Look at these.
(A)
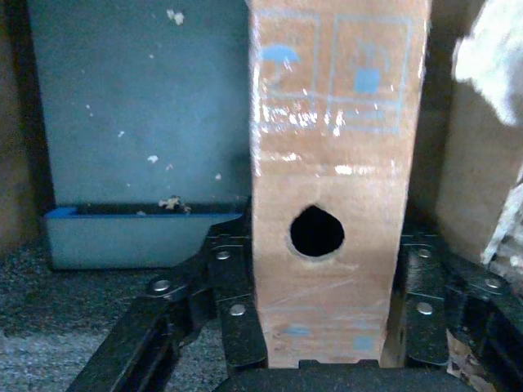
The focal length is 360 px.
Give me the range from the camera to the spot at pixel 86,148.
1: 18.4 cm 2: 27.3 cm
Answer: 2
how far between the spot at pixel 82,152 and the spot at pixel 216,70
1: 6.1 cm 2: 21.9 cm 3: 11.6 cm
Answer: 3
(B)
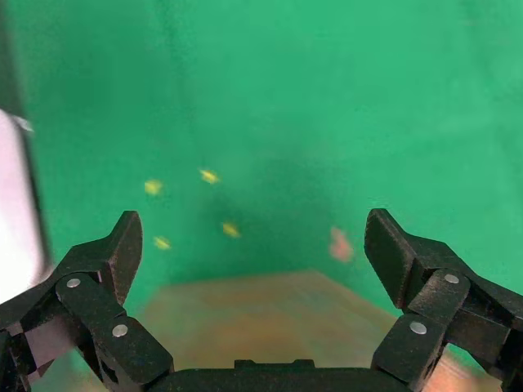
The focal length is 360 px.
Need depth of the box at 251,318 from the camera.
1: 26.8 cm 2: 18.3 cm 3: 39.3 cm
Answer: 3
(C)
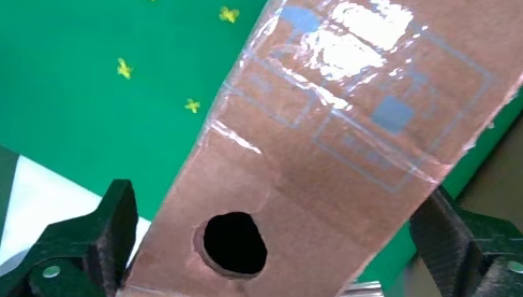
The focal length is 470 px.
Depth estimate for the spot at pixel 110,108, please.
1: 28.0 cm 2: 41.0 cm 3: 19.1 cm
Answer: 2
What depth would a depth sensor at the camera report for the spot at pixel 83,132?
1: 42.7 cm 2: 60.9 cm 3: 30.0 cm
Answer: 1
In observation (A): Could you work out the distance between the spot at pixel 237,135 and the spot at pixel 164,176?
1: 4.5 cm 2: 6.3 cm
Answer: 2
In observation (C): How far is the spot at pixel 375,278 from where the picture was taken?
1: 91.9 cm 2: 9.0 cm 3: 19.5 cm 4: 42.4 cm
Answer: 4
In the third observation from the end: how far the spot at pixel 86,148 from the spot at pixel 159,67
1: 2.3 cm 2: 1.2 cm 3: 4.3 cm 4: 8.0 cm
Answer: 4
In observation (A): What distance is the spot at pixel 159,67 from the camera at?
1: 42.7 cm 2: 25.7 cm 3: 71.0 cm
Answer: 2
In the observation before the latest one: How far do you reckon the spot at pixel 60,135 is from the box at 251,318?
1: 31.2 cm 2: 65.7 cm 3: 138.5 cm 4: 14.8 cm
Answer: 1
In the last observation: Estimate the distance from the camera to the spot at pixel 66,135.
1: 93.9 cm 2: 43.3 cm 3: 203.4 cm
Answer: 2
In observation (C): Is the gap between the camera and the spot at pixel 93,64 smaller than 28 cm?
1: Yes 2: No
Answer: 2
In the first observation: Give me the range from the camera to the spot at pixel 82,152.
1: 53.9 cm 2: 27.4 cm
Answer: 2
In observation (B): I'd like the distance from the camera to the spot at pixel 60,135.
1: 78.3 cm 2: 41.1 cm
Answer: 2
